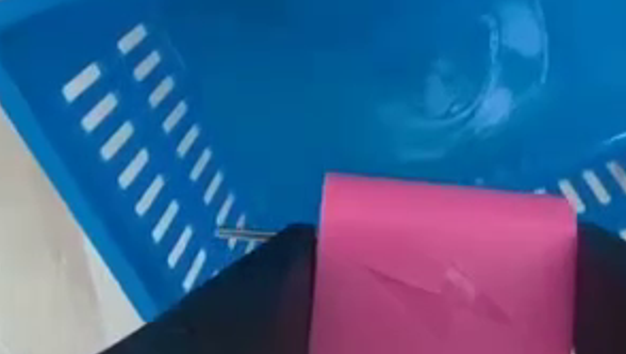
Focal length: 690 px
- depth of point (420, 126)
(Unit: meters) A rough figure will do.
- 0.19 meters
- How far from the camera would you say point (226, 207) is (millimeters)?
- 190 millimeters
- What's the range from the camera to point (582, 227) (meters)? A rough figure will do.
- 0.10 meters
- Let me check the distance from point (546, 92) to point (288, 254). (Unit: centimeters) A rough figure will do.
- 11 centimeters
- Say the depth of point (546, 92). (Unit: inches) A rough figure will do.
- 7 inches
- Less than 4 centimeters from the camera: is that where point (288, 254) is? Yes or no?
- No
